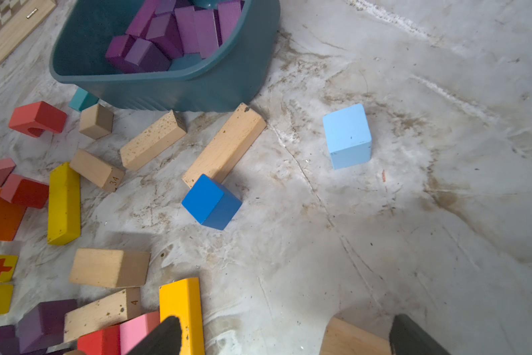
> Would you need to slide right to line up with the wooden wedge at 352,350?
Yep
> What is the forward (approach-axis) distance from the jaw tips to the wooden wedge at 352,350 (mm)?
To be level with the wooden wedge at 352,350, the gripper must still advance 13 mm.
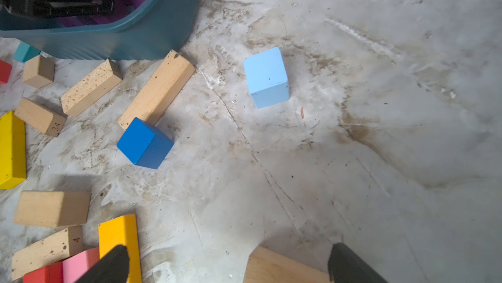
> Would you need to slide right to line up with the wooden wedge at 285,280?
Yep
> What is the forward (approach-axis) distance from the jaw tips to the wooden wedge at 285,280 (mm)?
To be level with the wooden wedge at 285,280, the gripper must still advance 12 mm.
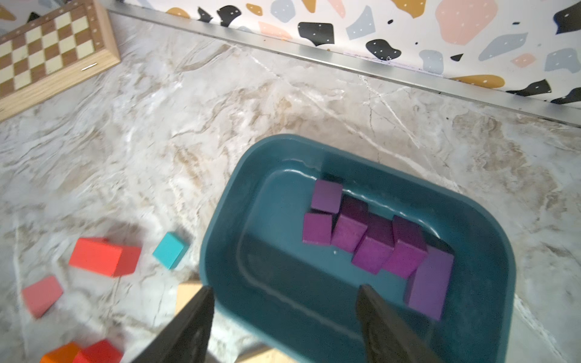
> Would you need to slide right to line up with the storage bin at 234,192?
Nope
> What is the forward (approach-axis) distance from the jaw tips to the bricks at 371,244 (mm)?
To be level with the bricks at 371,244, the gripper must still advance 94 mm.
